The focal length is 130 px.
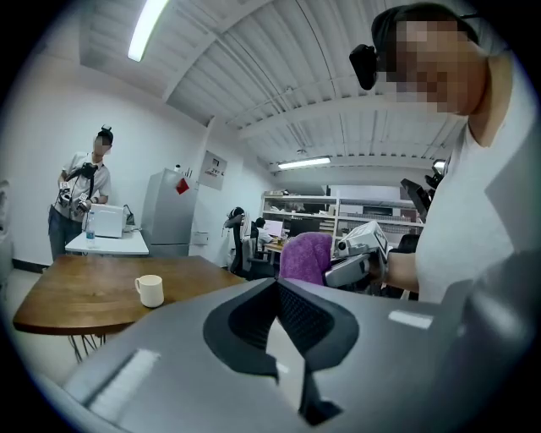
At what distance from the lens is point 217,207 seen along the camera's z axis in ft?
7.997

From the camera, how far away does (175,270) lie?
2.127 ft

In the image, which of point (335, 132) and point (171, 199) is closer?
point (171, 199)

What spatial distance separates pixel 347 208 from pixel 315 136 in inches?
90.40

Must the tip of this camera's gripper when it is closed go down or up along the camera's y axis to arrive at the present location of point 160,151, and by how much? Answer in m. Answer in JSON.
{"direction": "up", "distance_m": 1.103}

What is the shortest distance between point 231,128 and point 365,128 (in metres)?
2.846

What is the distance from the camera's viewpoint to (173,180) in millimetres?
1312

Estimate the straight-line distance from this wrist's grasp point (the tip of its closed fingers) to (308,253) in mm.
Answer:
76

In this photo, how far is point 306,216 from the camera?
3.109 metres

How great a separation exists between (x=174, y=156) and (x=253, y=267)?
221.8 centimetres

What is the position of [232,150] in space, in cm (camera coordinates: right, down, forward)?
(-90.3, -147.9, 258.0)

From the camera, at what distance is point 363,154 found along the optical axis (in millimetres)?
2719

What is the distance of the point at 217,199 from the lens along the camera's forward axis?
2423mm

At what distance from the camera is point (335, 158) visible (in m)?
3.200

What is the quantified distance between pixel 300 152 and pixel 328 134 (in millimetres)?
773

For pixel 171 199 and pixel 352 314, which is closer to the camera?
pixel 352 314

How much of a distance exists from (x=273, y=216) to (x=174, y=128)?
10.832ft

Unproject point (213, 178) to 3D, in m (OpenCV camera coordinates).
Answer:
(-1.148, -0.729, 2.290)

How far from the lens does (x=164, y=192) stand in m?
1.226

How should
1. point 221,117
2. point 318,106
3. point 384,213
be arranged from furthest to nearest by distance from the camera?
point 384,213, point 221,117, point 318,106

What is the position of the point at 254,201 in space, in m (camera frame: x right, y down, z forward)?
(-0.541, -0.428, 3.672)

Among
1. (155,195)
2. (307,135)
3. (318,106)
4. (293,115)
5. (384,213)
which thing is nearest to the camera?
(155,195)

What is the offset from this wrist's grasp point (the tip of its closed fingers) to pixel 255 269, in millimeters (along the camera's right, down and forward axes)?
(-224, 630, 1447)

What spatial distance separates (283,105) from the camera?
70.04 inches

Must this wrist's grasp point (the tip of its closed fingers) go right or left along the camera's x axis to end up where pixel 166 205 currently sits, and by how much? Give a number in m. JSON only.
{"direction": "left", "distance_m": 1.282}

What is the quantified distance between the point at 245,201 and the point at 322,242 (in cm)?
330.0
